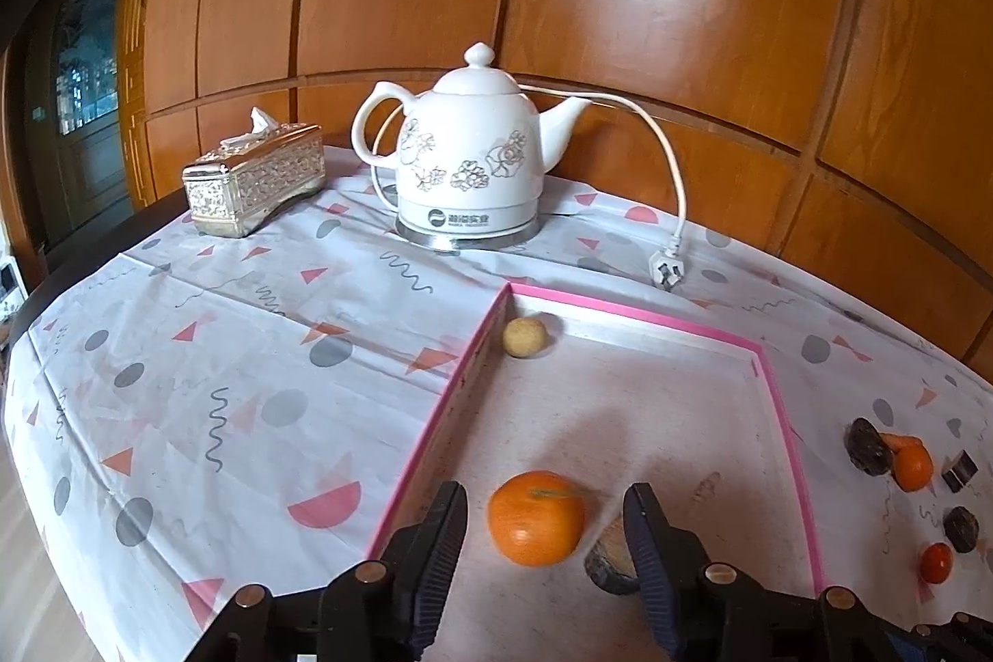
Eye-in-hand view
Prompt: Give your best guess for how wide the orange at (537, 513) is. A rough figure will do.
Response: 4 cm

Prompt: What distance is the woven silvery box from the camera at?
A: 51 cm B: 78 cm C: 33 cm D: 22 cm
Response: C

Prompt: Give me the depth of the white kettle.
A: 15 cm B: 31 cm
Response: B

